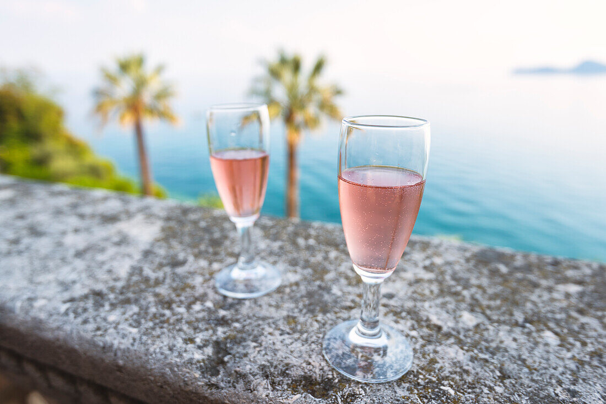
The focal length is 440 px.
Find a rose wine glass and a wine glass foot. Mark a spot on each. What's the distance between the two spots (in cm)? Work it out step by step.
Rose wine glass: pixel (377, 234), depth ~ 27.5 cm
Wine glass foot: pixel (368, 354), depth ~ 28.6 cm
Difference across the image ~ 8.0 cm
Depth difference = 28.6 - 27.5 = 1.1 cm
Straight-line distance = sqrt(difference across the image**2 + depth difference**2) = sqrt(8.0**2 + 1.1**2) = 8.1 cm
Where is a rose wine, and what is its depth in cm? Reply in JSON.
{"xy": [379, 214], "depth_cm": 27.3}
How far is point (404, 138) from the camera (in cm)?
26.9
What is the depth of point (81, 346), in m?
0.297
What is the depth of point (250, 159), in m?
0.311
